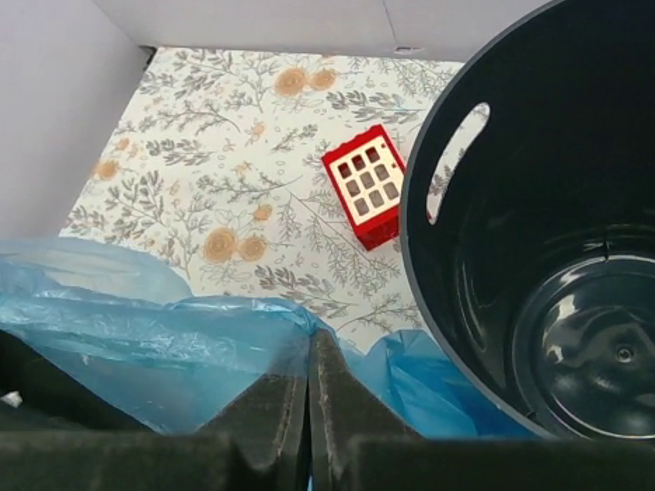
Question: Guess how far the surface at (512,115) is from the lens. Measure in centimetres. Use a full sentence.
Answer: The distance between the lens and the surface at (512,115) is 26.5 centimetres.

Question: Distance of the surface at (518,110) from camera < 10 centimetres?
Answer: No

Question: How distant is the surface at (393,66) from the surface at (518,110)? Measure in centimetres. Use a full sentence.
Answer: The distance from the surface at (518,110) to the surface at (393,66) is 33.5 centimetres.

